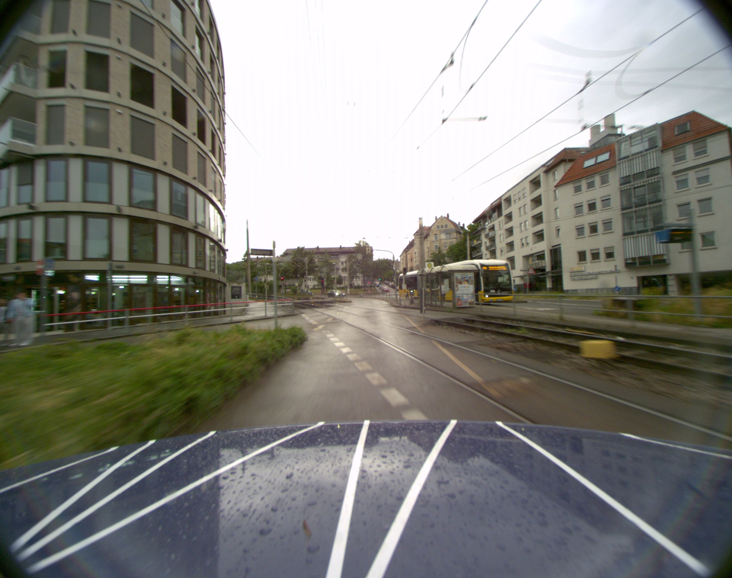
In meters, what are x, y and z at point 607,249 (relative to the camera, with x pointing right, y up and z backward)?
(27.89, 4.95, -29.87)

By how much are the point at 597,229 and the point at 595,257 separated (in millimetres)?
3759

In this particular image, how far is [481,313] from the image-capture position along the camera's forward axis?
1339 cm

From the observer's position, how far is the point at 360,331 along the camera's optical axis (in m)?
10.2

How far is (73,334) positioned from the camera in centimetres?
1210

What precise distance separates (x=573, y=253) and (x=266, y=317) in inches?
1455

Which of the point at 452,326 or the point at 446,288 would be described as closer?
the point at 452,326

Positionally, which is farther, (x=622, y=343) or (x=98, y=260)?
(x=98, y=260)

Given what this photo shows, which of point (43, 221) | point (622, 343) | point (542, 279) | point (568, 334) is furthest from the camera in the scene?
point (542, 279)

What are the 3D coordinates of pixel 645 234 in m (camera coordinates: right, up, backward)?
(28.84, 5.96, -26.68)

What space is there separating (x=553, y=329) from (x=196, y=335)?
11.3 meters

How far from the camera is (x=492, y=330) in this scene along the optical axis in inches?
403

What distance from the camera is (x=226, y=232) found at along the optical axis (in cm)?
2456

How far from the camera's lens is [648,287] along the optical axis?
96.5 feet

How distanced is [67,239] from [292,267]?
4674 centimetres

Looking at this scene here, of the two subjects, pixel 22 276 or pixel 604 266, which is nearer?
pixel 22 276

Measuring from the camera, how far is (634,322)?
29.7ft

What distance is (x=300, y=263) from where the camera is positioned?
168 feet

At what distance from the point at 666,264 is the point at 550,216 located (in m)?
15.8

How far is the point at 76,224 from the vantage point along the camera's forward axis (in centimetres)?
1257

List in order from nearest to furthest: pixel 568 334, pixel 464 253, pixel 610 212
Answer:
pixel 568 334 → pixel 610 212 → pixel 464 253

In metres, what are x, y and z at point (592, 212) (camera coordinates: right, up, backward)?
(27.21, 9.56, -31.04)

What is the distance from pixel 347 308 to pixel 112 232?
14.6m
